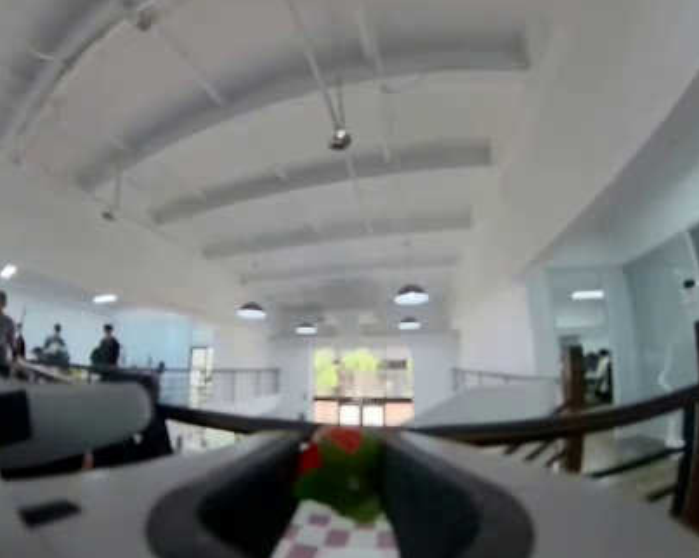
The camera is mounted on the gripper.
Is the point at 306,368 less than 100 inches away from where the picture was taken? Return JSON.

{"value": false}

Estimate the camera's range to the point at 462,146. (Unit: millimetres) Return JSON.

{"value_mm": 3182}

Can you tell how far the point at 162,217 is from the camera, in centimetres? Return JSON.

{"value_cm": 428.1}

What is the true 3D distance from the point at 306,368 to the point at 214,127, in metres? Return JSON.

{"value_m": 5.649}

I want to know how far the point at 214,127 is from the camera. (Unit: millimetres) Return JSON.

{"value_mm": 2423}

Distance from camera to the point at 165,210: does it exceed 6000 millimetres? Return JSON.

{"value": false}

